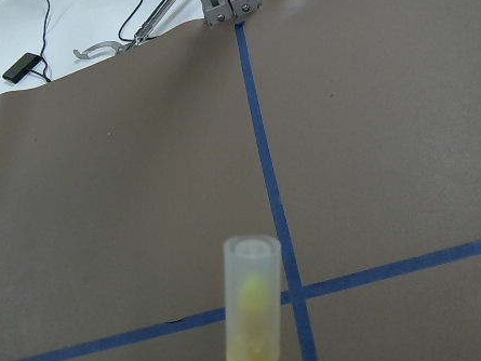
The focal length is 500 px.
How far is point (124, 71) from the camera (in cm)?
63.6
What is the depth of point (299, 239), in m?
0.386
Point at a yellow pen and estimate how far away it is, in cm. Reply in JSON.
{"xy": [252, 256], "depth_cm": 14.8}
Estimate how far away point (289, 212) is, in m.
0.405
